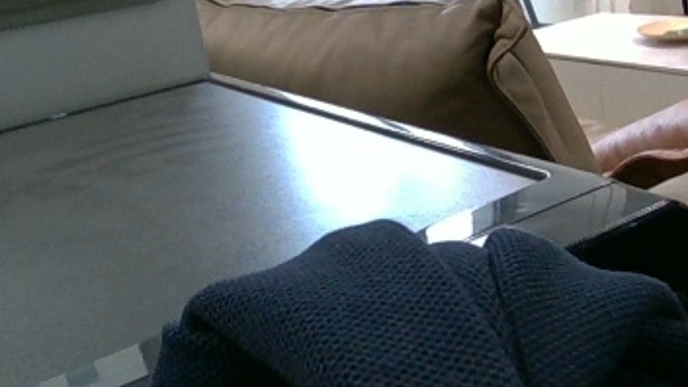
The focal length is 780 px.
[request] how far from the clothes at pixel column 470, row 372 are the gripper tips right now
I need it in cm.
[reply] approximately 3.1 centimeters
